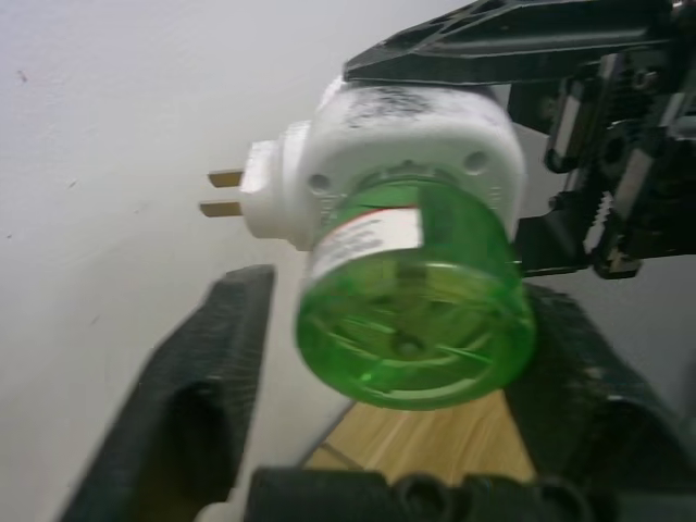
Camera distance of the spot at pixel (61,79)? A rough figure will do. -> 26 cm.
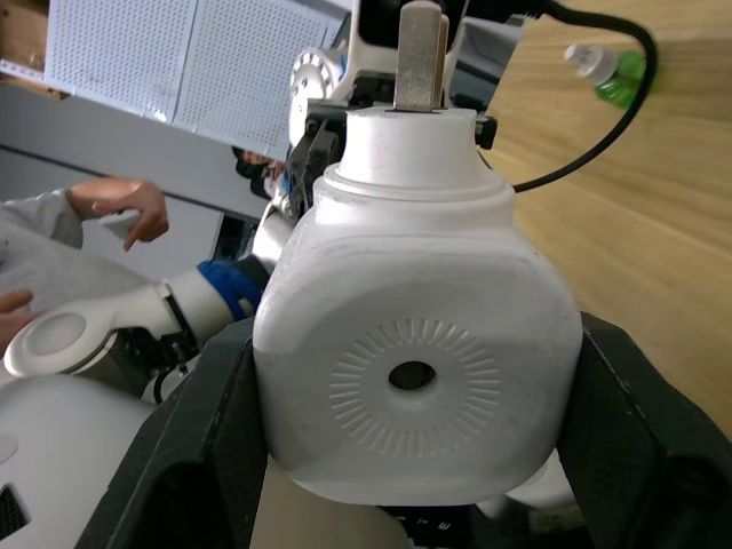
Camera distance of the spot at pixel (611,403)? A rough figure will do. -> 7 cm.
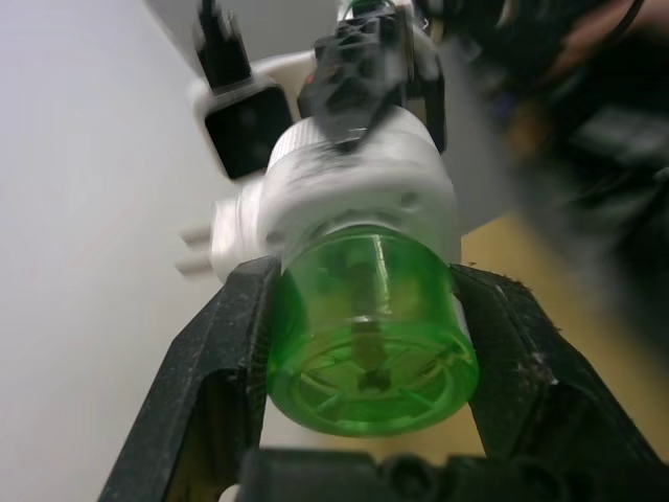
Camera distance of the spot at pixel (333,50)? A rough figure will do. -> 12 cm.
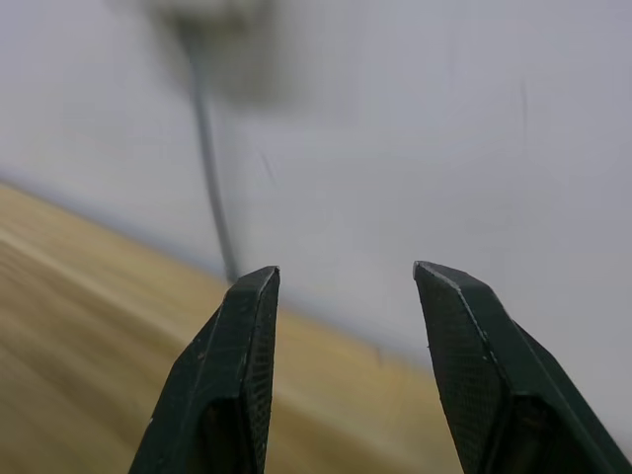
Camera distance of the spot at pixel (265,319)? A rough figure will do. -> 8 cm.
